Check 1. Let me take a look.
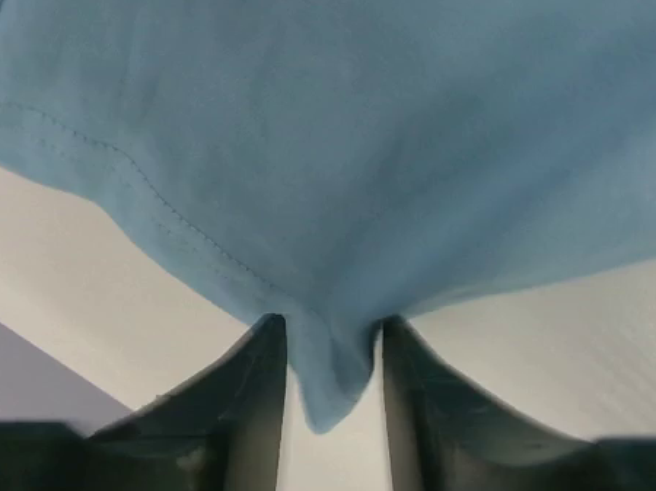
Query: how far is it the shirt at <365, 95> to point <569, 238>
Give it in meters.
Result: 0.053 m.
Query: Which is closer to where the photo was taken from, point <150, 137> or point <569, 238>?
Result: Point <569, 238>.
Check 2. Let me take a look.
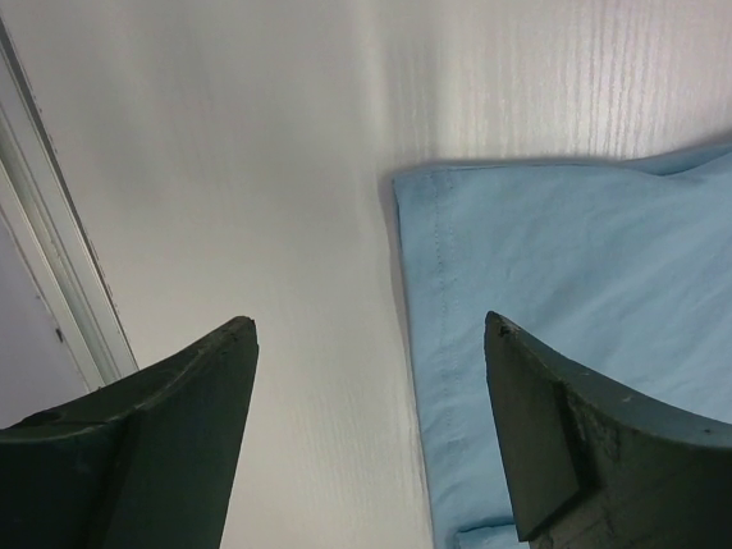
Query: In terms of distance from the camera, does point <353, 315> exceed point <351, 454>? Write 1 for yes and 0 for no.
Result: 0
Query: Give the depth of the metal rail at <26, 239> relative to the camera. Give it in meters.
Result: 0.197 m.
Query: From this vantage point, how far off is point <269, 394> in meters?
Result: 0.239 m.
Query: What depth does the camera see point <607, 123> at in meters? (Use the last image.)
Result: 0.188 m.
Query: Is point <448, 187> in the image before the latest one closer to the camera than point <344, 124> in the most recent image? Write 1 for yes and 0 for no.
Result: 1
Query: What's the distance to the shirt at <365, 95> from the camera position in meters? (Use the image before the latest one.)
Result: 0.122 m.
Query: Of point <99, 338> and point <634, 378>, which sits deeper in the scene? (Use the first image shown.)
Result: Point <99, 338>.
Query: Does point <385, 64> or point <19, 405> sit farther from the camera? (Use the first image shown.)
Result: Point <19, 405>.
